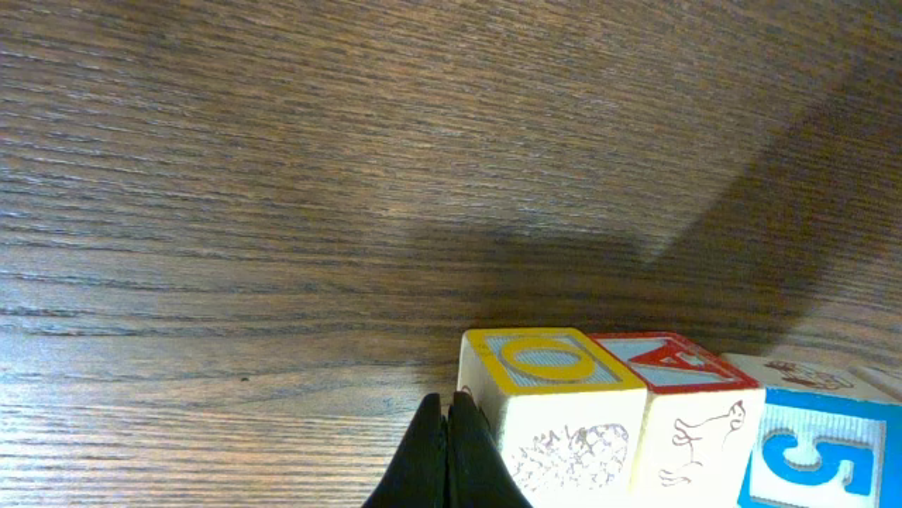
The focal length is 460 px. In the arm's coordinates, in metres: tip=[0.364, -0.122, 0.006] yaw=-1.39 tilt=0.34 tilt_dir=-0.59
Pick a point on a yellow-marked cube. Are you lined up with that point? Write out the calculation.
Yellow-marked cube: at (543, 381)
Where the gripper would land: (433, 380)
Error right in the picture: about 0.015 m
Error up in the picture: about 0.011 m
Picture right, in the arm's axes = (cos(yaw), sin(yaw)) = (cos(-1.39), sin(-1.39)) = (0.180, -0.984)
Picture up, in the arm's axes = (-sin(yaw), cos(yaw)) = (0.984, 0.180)
Move = error right * picture right + error up * picture up = 0.015 * (0.180, -0.984) + 0.011 * (0.984, 0.180) = (0.014, -0.013) m
Target = tip + move = (0.364, -0.122) + (0.014, -0.013) = (0.378, -0.135) m
Distance to move = sqrt(0.014^2 + (-0.013)^2) = 0.019 m
Lined up (within 0.02 m)? 0.019 < 0.02, so yes
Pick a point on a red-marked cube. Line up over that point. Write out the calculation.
Red-marked cube: at (663, 370)
Where the gripper would land: (433, 380)
Error right in the picture: about 0.045 m
Error up in the picture: about 0.008 m
Picture right, in the arm's axes = (cos(yaw), sin(yaw)) = (cos(-1.39), sin(-1.39)) = (0.180, -0.984)
Picture up, in the arm's axes = (-sin(yaw), cos(yaw)) = (0.984, 0.180)
Move = error right * picture right + error up * picture up = 0.045 * (0.180, -0.984) + 0.008 * (0.984, 0.180) = (0.016, -0.043) m
Target = tip + move = (0.364, -0.122) + (0.016, -0.043) = (0.380, -0.165) m
Distance to move = sqrt(0.016^2 + (-0.043)^2) = 0.046 m
Lined up already (within 0.02 m)? 0.046 >= 0.02, so no
